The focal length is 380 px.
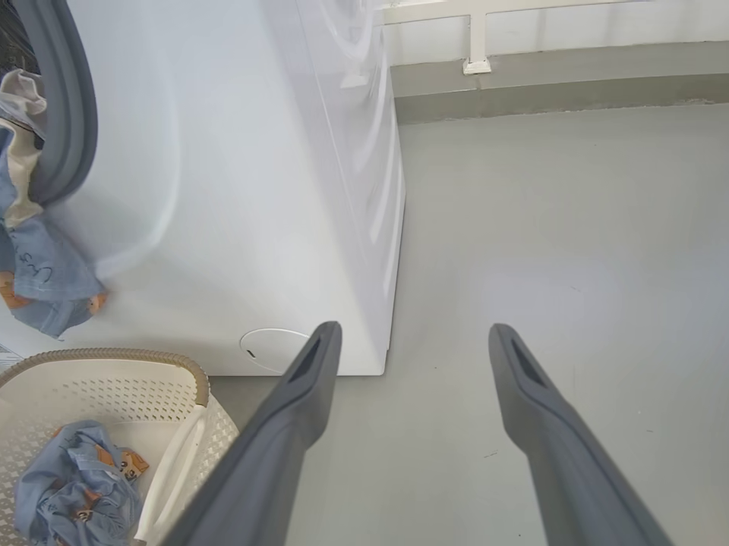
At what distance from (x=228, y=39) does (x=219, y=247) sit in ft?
0.56

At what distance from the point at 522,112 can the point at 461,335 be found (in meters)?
0.66

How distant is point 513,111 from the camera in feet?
2.86

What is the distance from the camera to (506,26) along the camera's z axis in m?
0.92

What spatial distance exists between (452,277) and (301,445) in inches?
21.13

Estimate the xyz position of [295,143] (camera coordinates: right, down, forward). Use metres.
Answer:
(-0.045, -0.084, 0.248)

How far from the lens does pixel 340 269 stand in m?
0.34

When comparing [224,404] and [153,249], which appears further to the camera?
[224,404]

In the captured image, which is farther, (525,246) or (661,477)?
(525,246)

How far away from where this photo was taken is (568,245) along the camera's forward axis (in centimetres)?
58.4

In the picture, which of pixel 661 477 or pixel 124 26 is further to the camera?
pixel 661 477

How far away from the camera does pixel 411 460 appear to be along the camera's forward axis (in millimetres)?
416

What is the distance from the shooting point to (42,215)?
33.0 centimetres

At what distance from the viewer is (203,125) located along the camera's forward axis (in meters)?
0.25

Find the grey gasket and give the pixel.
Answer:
(66, 114)

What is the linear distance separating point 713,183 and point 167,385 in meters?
0.94

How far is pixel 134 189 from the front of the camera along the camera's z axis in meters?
0.32

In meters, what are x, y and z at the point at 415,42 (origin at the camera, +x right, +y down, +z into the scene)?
(0.132, -0.595, 0.942)
